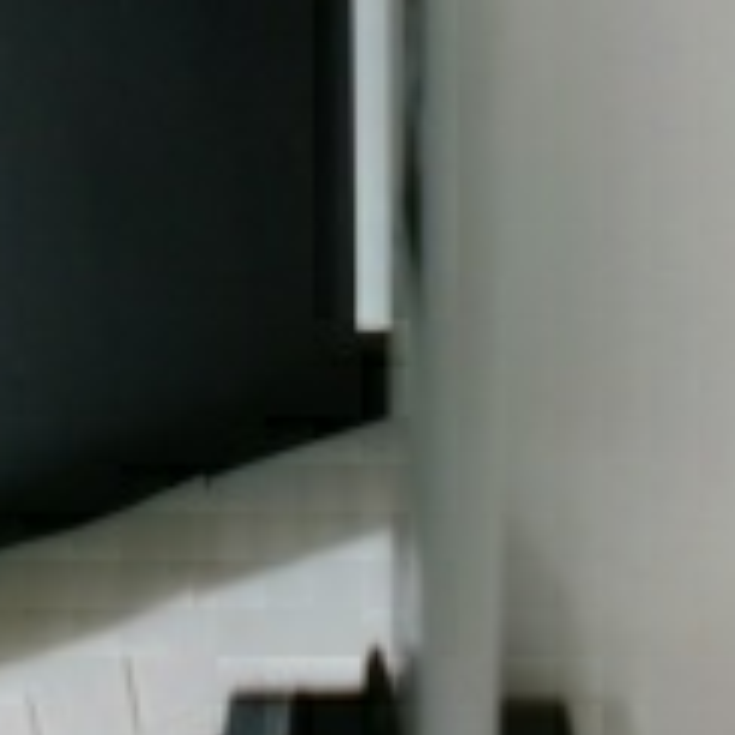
Need depth of the point at (304, 69) from the camera. (in inches) Return JSON.
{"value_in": 8.1}
How far into the scene is the point at (111, 286), counting from the camera in inches? Return JSON.
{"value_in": 8.4}
Estimate how far from the lens the point at (243, 569) is. (in inches) Return JSON.
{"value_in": 8.0}
Is the point at (334, 472) nearer than 20 inches to the camera or not? Return JSON.
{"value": true}
Camera-to-point at (171, 593) range in inches? Return JSON.
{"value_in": 8.0}
Say the depth of the point at (201, 364). (in inches) Return JSON.
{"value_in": 8.6}
